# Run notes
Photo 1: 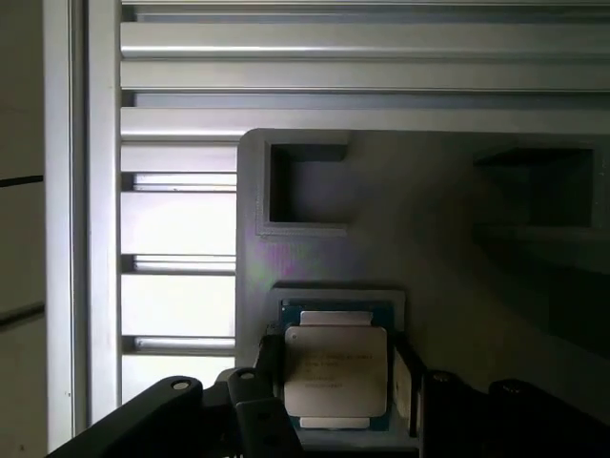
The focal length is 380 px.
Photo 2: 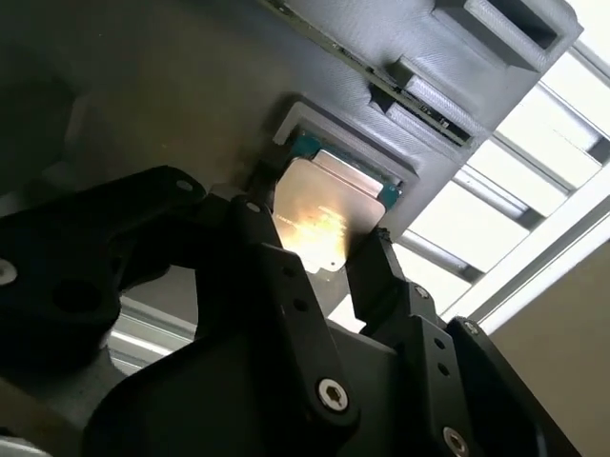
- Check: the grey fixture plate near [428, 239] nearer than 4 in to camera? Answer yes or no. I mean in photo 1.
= No
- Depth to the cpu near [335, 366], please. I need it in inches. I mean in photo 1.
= 6.0
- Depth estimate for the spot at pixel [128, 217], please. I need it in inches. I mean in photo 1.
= 7.1
